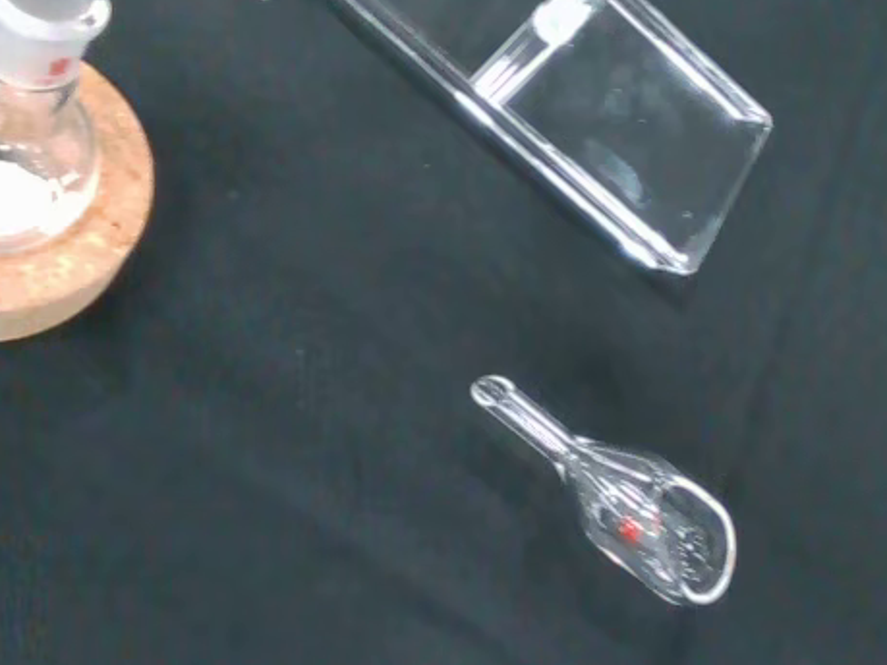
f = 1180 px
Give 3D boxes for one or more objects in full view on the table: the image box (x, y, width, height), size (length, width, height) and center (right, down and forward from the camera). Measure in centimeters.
small clear glass flask: [472, 375, 264, 230]; [10.6, 3.2, 2.2]; [5.5, 5.2, 38.7] cm

